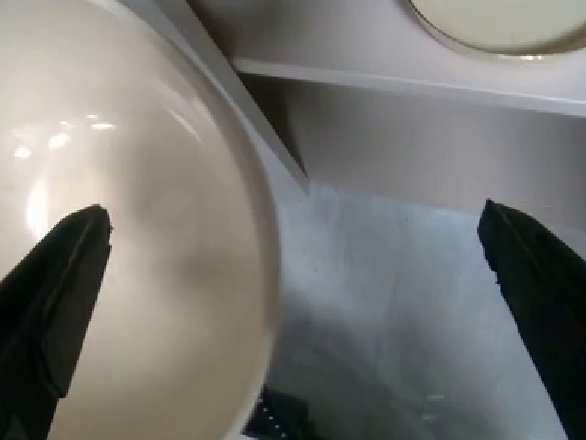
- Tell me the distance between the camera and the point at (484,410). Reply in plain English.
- The point at (484,410) sits 60 cm from the camera.
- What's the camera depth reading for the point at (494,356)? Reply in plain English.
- The point at (494,356) lies at roughly 60 cm from the camera.
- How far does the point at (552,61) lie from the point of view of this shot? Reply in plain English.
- Looking through the camera, the point at (552,61) is about 29 cm away.
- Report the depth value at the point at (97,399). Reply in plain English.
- The point at (97,399) sits 15 cm from the camera.
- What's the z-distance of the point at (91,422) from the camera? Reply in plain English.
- The depth of the point at (91,422) is 14 cm.
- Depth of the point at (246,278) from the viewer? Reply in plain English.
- The point at (246,278) lies at roughly 14 cm from the camera.
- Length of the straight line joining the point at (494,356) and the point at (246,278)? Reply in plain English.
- Between the point at (494,356) and the point at (246,278), the distance is 55 cm.
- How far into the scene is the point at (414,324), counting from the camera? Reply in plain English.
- The distance from the camera to the point at (414,324) comes out to 63 cm.
